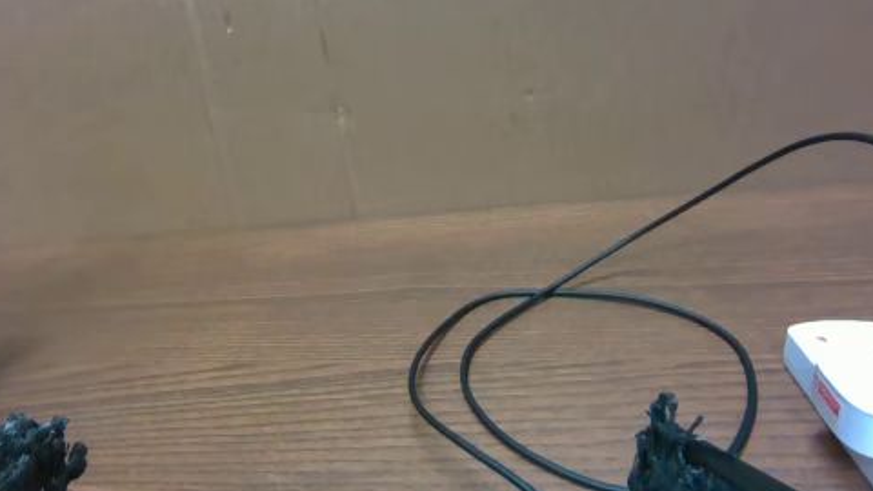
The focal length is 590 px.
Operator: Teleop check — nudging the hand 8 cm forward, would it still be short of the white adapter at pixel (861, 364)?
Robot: Yes.
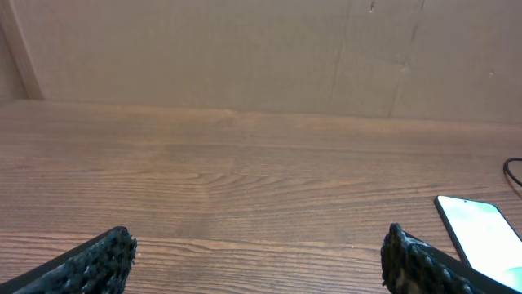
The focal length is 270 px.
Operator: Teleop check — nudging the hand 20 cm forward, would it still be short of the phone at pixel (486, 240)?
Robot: No.
